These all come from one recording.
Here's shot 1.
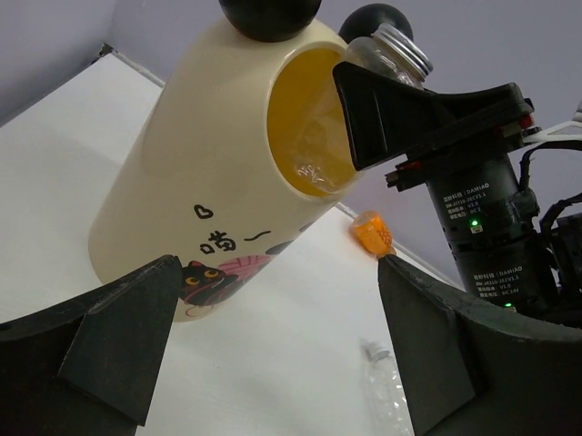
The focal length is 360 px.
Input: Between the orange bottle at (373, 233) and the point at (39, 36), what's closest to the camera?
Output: Of the two, the orange bottle at (373, 233) and the point at (39, 36), the one nearest the camera is the point at (39, 36).
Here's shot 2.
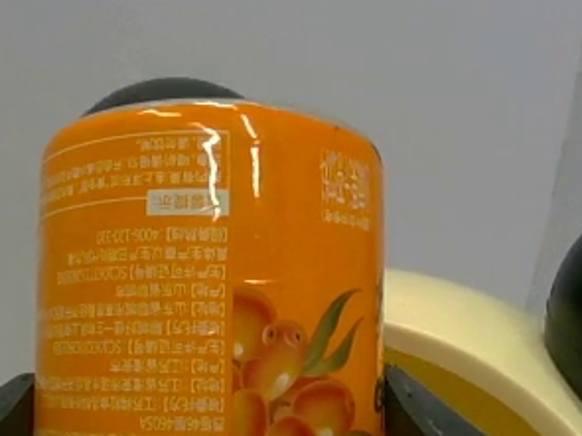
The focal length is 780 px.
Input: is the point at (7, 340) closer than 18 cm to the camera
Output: No.
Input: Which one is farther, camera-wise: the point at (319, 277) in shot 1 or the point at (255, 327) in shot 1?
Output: Comparing the point at (319, 277) in shot 1 with the point at (255, 327) in shot 1, the object at greater depth is the point at (319, 277) in shot 1.
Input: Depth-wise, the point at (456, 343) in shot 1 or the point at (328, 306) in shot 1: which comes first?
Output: When the point at (456, 343) in shot 1 and the point at (328, 306) in shot 1 are compared by distance to the camera, the closer is the point at (456, 343) in shot 1.
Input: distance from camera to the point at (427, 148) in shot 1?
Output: Measured from the camera, the point at (427, 148) in shot 1 is 21.8 cm away.
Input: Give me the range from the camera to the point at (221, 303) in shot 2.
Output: The distance between the camera and the point at (221, 303) in shot 2 comes out to 11.4 cm.
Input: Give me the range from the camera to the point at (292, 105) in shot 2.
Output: The depth of the point at (292, 105) in shot 2 is 48.4 cm.
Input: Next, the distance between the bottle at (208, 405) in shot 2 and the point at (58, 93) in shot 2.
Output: Between the bottle at (208, 405) in shot 2 and the point at (58, 93) in shot 2, the distance is 33.4 cm.
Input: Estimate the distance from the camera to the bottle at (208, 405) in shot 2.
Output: The range from the camera to the bottle at (208, 405) in shot 2 is 11.1 cm.
